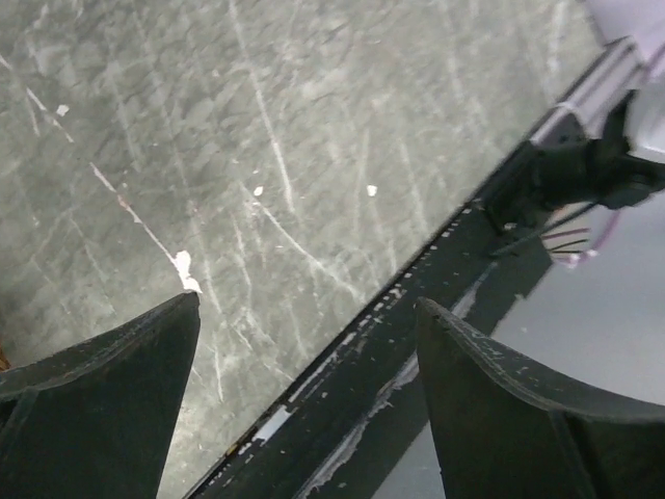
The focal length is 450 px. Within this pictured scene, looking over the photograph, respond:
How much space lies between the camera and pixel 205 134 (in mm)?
335

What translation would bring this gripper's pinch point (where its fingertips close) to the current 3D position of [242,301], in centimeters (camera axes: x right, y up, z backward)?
(-6.0, -2.2, -19.2)

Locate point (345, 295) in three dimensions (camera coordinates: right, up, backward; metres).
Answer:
(0.011, -0.039, -0.384)

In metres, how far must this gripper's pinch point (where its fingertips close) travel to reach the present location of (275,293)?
0.209

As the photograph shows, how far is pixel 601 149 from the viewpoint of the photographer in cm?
41.9

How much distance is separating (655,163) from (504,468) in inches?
15.60

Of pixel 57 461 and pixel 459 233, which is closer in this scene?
pixel 57 461

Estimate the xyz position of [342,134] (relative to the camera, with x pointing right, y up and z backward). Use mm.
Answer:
(8, 100, -393)

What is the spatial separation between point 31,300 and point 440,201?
34.7 centimetres

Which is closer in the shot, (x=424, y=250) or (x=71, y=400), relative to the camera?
(x=71, y=400)

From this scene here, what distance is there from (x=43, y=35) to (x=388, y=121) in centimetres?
27.5

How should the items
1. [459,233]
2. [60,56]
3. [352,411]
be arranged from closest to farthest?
[60,56]
[352,411]
[459,233]

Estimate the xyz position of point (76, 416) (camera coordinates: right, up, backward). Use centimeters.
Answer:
(-4.4, -2.9, -7.5)

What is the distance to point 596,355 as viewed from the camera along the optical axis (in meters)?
0.543

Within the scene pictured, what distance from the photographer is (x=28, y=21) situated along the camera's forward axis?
0.284m

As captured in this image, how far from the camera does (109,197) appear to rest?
301 millimetres

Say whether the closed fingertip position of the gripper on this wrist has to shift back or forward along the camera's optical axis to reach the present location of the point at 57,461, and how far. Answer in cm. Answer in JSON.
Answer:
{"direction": "back", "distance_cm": 7.9}

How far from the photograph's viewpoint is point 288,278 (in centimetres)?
36.0

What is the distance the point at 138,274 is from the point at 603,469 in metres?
0.303

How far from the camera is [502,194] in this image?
470 millimetres

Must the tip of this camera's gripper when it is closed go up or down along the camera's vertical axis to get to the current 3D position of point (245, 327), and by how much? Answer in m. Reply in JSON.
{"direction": "down", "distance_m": 0.041}

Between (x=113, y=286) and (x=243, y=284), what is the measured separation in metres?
0.091

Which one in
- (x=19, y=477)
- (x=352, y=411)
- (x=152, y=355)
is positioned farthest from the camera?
(x=352, y=411)

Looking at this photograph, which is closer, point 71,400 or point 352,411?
point 71,400

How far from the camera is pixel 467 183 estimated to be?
460 mm

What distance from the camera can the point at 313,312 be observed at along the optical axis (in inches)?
14.53

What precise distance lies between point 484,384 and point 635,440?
0.126ft
